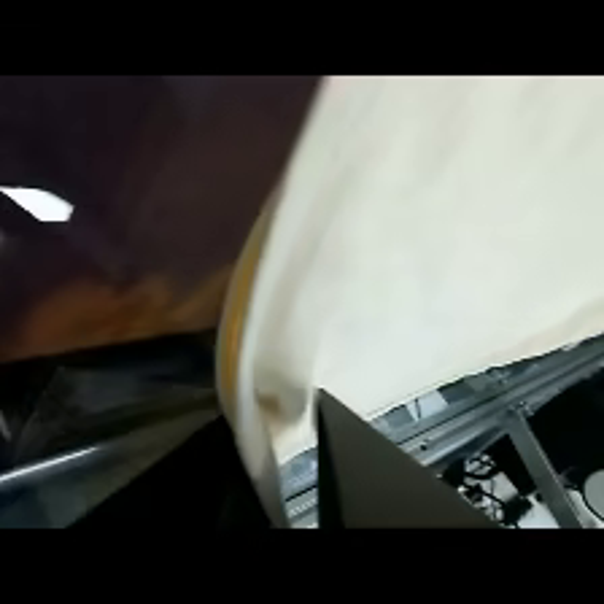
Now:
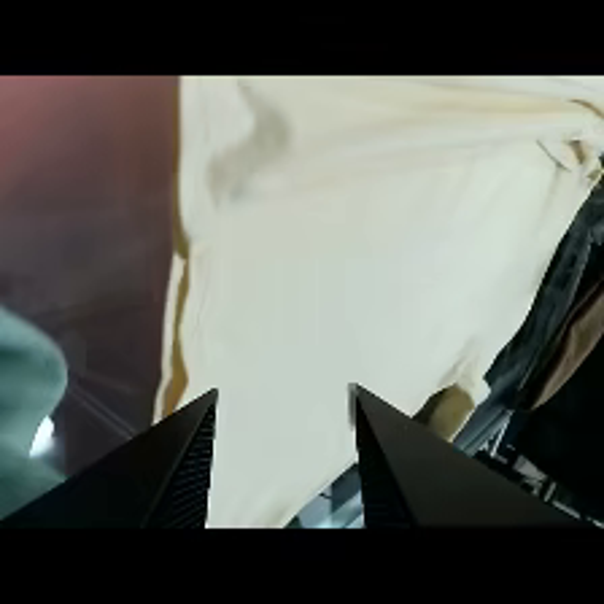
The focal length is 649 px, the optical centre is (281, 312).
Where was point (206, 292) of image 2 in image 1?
out of view
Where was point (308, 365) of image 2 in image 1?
out of view
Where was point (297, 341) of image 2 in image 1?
out of view
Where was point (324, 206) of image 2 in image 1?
out of view
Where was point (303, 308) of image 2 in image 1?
out of view
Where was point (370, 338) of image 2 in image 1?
out of view
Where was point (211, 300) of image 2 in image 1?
out of view
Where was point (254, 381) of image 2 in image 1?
out of view
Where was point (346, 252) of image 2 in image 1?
out of view
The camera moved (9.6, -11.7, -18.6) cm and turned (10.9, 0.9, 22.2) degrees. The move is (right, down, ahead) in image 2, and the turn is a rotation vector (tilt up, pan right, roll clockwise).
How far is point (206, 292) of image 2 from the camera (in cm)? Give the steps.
Same point in image 1: out of view, so can't triangulate
Depth by eye ≈ 28.3 cm
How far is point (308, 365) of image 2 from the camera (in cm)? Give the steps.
Same point in image 1: out of view, so can't triangulate
Depth by eye ≈ 39.6 cm
